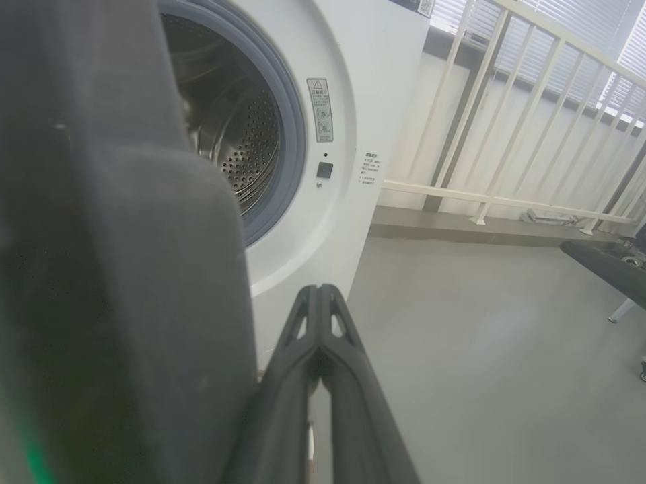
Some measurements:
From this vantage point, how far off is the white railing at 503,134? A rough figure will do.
1619 millimetres
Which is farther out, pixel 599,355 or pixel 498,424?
Pixel 599,355
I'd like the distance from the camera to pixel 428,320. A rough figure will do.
1017 millimetres
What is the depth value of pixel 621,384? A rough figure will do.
924 millimetres
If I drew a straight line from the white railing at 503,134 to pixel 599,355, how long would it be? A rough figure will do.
1074 millimetres
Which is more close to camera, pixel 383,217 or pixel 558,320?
Pixel 558,320
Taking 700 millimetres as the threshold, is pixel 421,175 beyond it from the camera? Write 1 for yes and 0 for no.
1
